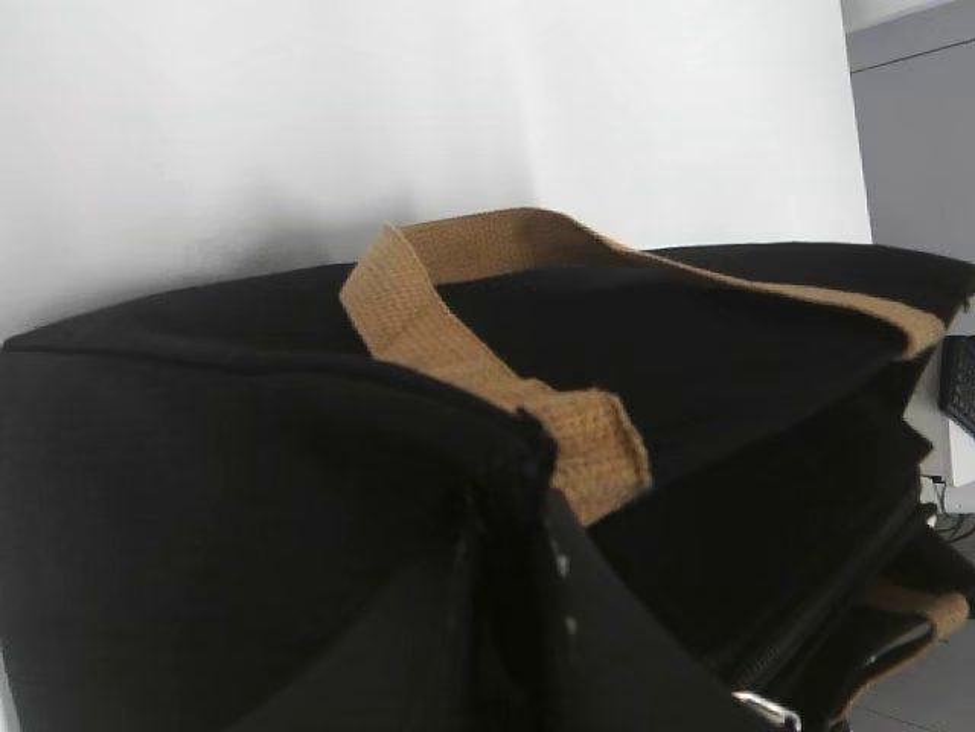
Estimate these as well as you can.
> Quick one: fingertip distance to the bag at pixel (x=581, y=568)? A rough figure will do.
~3 centimetres
